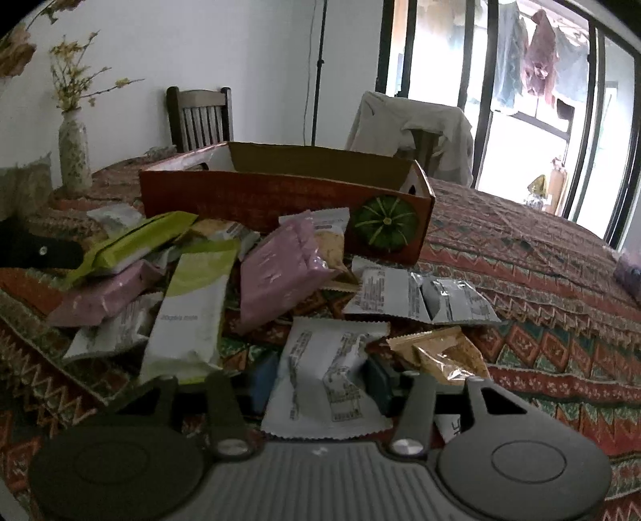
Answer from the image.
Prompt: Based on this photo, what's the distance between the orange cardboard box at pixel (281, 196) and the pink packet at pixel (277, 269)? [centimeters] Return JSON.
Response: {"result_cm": 10.3}

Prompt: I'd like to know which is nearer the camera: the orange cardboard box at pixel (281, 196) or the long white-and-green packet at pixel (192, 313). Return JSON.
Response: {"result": "long white-and-green packet"}

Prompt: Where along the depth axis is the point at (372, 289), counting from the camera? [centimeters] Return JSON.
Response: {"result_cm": 21.4}

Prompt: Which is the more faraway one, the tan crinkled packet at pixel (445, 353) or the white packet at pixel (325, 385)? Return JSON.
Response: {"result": "tan crinkled packet"}

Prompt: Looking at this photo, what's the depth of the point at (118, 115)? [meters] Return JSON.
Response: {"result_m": 0.602}

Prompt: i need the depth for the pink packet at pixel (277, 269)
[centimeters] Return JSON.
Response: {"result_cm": 19.8}

